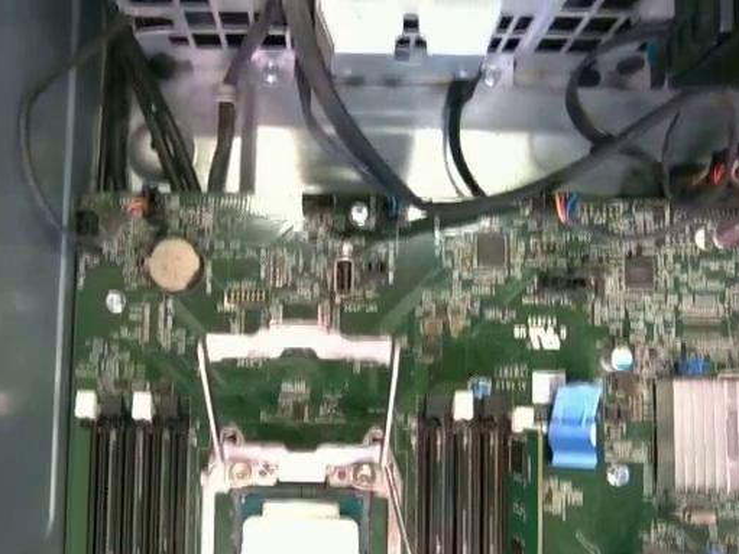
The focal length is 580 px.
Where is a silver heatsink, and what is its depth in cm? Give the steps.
Location: (716, 423)
Edge pixels: (717, 379), (717, 493)
Size in pixels = 493 - 379 = 114 px
Real size ~ 4.2 cm
Depth = focal length * real size / size in pixels = 580 * 4.2 / 114 = 21.4 cm
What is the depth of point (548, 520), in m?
0.22
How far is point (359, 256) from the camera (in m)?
0.22
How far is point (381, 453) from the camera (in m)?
0.22
